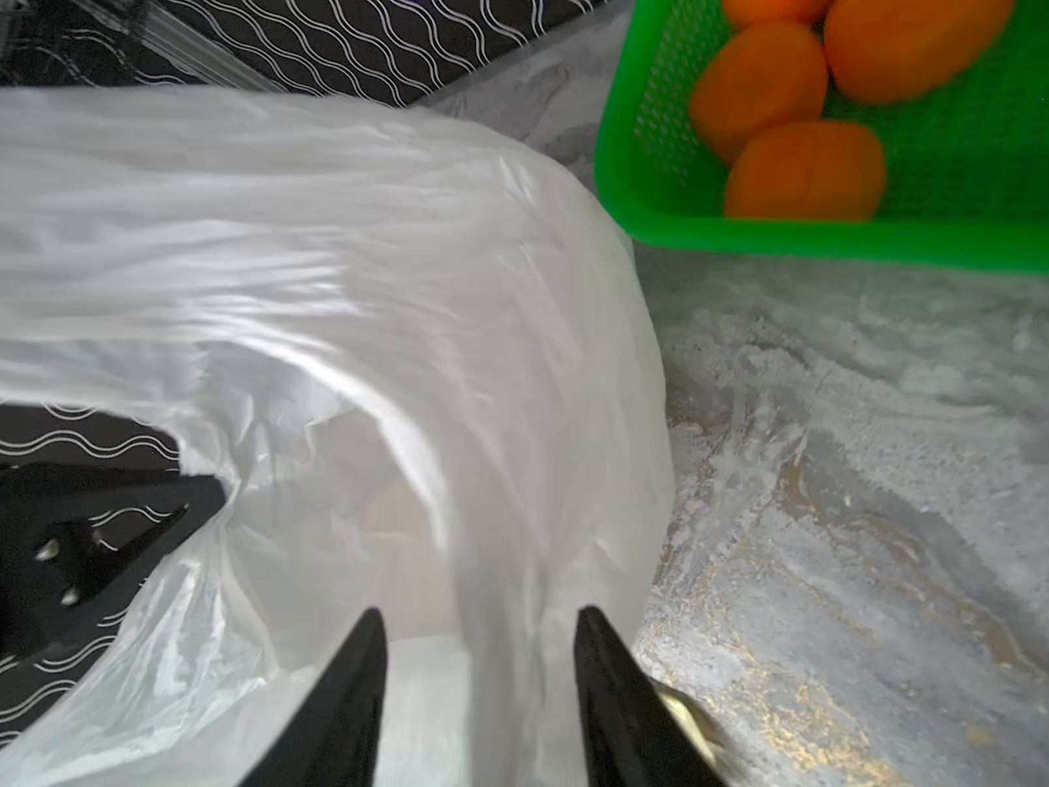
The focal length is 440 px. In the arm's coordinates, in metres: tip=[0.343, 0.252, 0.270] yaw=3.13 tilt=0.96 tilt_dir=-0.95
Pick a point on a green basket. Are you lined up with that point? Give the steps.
Green basket: at (759, 245)
Where the gripper would land if lowered vertically: (738, 555)
Offset right in the picture ≈ 0.046 m
Offset up in the picture ≈ 0.145 m
Picture right, in the arm's axes = (cos(yaw), sin(yaw)) = (cos(3.13), sin(3.13)) = (-1.000, 0.012)
Picture up, in the arm's axes = (-sin(yaw), cos(yaw)) = (-0.012, -1.000)
Move = offset right · picture right + offset up · picture up = 0.046 · (-1.000, 0.012) + 0.145 · (-0.012, -1.000) = (-0.048, -0.144) m
Goal = tip + move = (0.343, 0.252) + (-0.048, -0.144) = (0.295, 0.108) m
Length of the move = √((-0.048)² + (-0.144)²) = 0.152 m
Lined up (within 0.02 m)? 0.152 ≥ 0.02, so no
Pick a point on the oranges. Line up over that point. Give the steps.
Oranges: at (759, 82)
Where the gripper would land if lowered vertically: (738, 555)
Offset right in the picture ≈ 0.056 m
Offset up in the picture ≈ 0.260 m
Picture right, in the arm's axes = (cos(yaw), sin(yaw)) = (cos(3.13), sin(3.13)) = (-1.000, 0.012)
Picture up, in the arm's axes = (-sin(yaw), cos(yaw)) = (-0.012, -1.000)
Move = offset right · picture right + offset up · picture up = 0.056 · (-1.000, 0.012) + 0.260 · (-0.012, -1.000) = (-0.059, -0.259) m
Goal = tip + move = (0.343, 0.252) + (-0.059, -0.259) = (0.284, -0.007) m
Length of the move = √((-0.059)² + (-0.259)²) = 0.266 m
Lined up already (within 0.02 m)? 0.266 ≥ 0.02, so no
